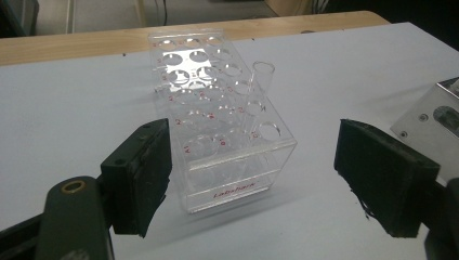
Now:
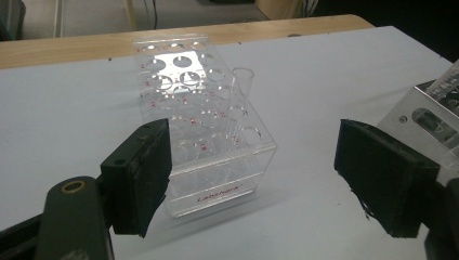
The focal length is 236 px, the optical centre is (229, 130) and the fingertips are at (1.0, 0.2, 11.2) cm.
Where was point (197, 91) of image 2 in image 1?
[214, 86]
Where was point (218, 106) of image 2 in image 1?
[235, 102]
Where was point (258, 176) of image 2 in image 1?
[275, 172]
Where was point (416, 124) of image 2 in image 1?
[437, 122]
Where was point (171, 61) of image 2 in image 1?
[188, 55]
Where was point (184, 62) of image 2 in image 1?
[200, 57]
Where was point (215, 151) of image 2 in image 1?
[234, 146]
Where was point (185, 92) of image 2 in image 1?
[201, 87]
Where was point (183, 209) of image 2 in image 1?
[199, 205]
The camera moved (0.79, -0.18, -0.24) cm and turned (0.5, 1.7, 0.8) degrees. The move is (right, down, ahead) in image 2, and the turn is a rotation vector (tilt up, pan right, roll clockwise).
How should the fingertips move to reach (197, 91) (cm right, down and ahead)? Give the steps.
Same point in image 1: (214, 86)
Lens distortion: small
Without the rotation = (214, 86) rotated by (-0.5, -1.7, -0.8) degrees = (206, 88)
Disparity in x = 206 - 197 = 9 px, too small to triangulate
Estimated depth ≈ 19.6 cm
Right of the camera = (x - centre x) × depth / focal length = (197 - 229) × 19.6 / 236 = -2.7 cm
Down from the camera = (y - centre y) × depth / focal length = (91 - 130) × 19.6 / 236 = -3.2 cm
From the fingertips = (right, down, depth) - fingertips = (-2.7, -3.2, 19.6) - (1.0, 0.2, 11.2) = (-3.7, -3.4, 8.4) cm
Between the fingers? no
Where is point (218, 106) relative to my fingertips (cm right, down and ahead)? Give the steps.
Same point in image 1: (235, 102)
Lens distortion: small
Without the rotation = (235, 102) rotated by (-0.5, -1.7, -0.8) degrees = (228, 104)
Disparity in x = 228 - 218 = 10 px
Pixels from centre = 228 - 229 = -1 px
Depth = (focal length × move right - pixels from centre × move ahead) / disparity = (236 × 0.79 - (-1) × (-0.24)) / 10 = (186.44 - 0.24) / 10 = 186.2 / 10 = 18.6 cm
Right of the camera = (x - centre x) × depth / focal length = (218 - 229) × 18.6 / 236 = -0.9 cm
Down from the camera = (y - centre y) × depth / focal length = (106 - 130) × 18.6 / 236 = -1.9 cm
From the fingertips = (right, down, depth) - fingertips = (-0.9, -1.9, 18.6) - (1.0, 0.2, 11.2) = (-1.9, -2.1, 7.4) cm
Between the fingers? no
